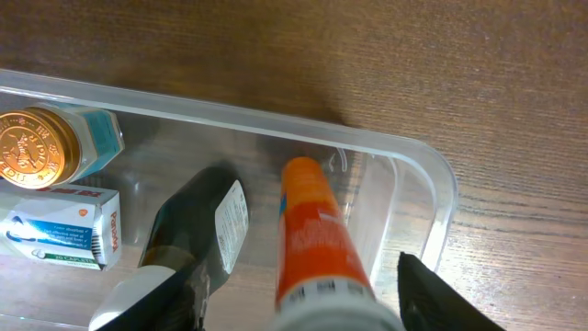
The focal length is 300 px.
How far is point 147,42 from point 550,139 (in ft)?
0.85

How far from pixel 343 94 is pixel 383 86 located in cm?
2.5

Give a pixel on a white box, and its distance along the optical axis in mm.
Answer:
[60,225], 173 mm

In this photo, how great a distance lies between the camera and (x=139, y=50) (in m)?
0.18

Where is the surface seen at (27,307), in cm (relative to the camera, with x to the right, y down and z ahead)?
(-21.2, 11.5, 23.7)

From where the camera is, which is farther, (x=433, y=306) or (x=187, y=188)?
(x=187, y=188)

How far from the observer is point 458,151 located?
191mm

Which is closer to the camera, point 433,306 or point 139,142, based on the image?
point 433,306

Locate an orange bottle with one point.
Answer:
(316, 229)

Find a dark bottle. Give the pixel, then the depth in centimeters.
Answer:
(198, 229), 13.2 centimeters

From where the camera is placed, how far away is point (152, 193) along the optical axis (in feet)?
0.68

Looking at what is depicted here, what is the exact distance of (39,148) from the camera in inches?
5.55

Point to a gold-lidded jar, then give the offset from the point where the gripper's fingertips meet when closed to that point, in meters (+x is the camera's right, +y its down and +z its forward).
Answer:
(38, 146), offset (-0.121, -0.043, 0.046)

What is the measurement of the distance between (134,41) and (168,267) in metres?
0.14

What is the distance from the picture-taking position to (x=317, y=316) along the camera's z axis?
0.218ft

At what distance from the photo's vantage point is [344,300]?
0.228 feet

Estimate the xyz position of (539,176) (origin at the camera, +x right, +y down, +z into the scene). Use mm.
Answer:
(163, 8, 194)

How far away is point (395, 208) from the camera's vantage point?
0.668 ft

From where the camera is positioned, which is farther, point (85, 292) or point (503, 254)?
point (85, 292)

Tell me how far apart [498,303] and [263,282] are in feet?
0.58

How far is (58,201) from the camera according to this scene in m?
0.17
